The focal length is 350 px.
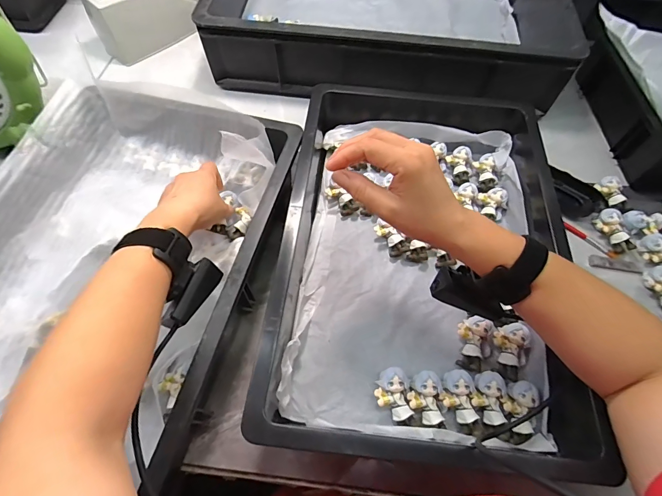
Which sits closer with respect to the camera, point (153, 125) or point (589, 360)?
point (589, 360)

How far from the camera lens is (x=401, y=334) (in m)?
0.414

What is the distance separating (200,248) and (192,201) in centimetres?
10.6

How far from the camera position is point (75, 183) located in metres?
0.452

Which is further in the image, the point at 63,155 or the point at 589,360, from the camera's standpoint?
the point at 63,155

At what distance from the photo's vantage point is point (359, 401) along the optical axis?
0.379m

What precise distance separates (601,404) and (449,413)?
0.448 feet

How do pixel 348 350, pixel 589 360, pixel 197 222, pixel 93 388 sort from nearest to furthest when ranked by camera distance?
pixel 93 388 < pixel 589 360 < pixel 197 222 < pixel 348 350

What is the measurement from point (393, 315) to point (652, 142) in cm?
40.4

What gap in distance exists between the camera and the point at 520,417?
353 mm

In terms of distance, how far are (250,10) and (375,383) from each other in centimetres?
68.2

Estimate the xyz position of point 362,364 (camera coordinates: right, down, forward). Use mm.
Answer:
(36, 130, 397)

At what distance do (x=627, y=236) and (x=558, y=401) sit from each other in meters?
0.234

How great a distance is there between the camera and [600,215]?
46.7 cm

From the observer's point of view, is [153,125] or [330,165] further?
[153,125]

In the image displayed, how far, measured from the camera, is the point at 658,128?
431mm

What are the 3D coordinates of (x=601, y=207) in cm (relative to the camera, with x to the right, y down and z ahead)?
(37.7, -5.7, 47.7)

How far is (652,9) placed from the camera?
55.9 cm

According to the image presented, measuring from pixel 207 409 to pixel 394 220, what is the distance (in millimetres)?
277

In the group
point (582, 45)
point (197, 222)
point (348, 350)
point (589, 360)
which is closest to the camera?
point (589, 360)

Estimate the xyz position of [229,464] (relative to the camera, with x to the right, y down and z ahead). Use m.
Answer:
(-0.100, 0.216, 0.360)

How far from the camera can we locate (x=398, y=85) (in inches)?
21.24

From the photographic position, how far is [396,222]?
293mm
